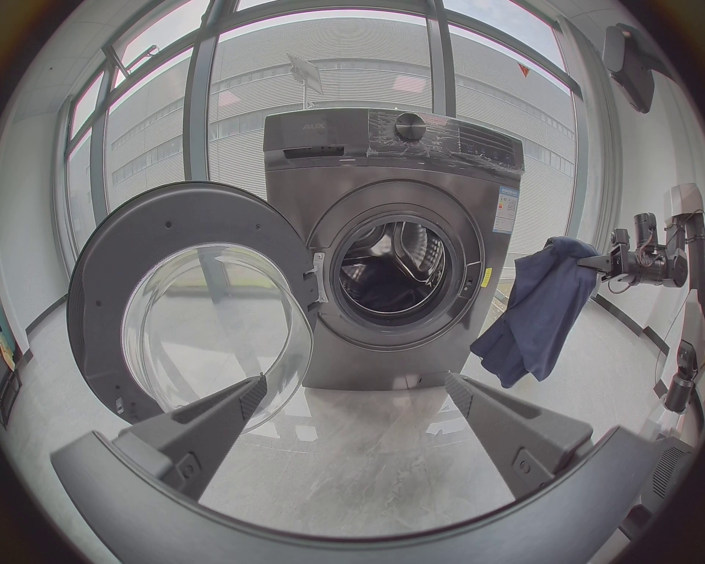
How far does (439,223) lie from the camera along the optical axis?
389mm

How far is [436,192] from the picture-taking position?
1.173 feet

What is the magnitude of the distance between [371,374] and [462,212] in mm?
543

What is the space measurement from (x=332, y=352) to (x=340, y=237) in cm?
34.3

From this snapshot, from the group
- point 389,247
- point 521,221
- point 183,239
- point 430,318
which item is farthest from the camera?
point 521,221

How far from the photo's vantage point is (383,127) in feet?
0.983

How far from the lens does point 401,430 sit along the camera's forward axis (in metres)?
0.509

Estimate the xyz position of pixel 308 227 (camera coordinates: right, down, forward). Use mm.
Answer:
(-93, -116, 396)

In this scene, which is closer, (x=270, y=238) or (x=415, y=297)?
(x=270, y=238)

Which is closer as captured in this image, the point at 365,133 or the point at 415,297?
the point at 365,133

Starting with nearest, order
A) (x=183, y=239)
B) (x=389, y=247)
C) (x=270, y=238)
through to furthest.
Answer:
(x=183, y=239)
(x=270, y=238)
(x=389, y=247)

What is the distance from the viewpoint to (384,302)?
1.931 feet

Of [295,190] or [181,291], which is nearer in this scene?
[181,291]

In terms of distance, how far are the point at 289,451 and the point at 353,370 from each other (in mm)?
330

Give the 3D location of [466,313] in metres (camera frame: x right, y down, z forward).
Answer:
(0.320, 0.089, 0.484)

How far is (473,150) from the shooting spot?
30.3 cm

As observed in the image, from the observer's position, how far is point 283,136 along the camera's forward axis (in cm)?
30.4

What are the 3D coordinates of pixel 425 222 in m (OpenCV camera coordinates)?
(0.157, -0.127, 0.385)

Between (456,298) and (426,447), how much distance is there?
0.470 m

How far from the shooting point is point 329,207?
14.86 inches

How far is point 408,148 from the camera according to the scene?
31.2cm

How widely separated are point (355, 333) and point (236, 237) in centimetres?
39.2

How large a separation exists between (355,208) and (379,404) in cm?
63.4
